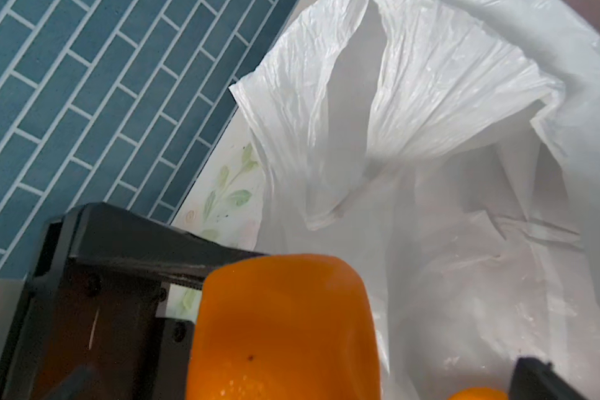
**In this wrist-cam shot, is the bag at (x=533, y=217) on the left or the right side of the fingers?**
For the bag at (x=533, y=217), it's right.

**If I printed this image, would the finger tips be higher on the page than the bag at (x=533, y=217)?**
No.

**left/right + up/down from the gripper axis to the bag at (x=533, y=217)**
It's 20.0 centimeters right and 12.4 centimeters down in the gripper's frame.

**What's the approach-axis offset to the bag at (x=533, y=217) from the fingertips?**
It's 22.7 centimeters.

